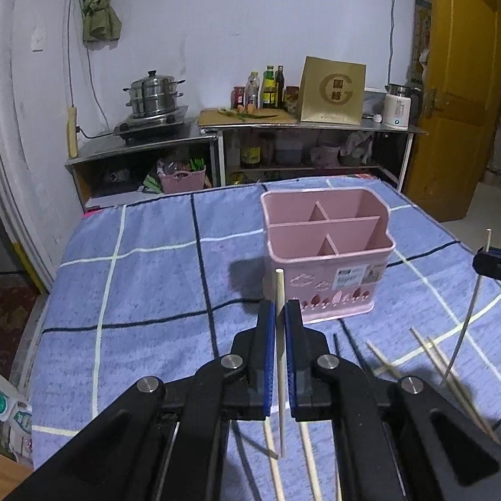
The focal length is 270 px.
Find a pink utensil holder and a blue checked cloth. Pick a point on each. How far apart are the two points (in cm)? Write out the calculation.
Pink utensil holder: at (332, 244), depth ≈ 30.8 cm
Blue checked cloth: at (168, 274), depth ≈ 39.2 cm
Offset across the image ≈ 23.9 cm
Depth offset = 39.2 - 30.8 = 8.4 cm
Straight-line distance = √(offset across the image² + depth offset²) = √(23.9² + 8.4²) = 25.3 cm
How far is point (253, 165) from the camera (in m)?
1.539
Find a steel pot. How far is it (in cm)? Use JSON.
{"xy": [153, 94], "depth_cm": 102.1}
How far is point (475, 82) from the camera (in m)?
1.216
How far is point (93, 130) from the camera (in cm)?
115.0
